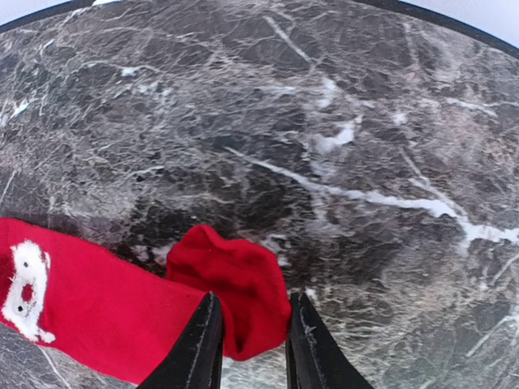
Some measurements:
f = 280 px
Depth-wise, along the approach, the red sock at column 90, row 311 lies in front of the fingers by 1.5 cm.
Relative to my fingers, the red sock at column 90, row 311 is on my left.
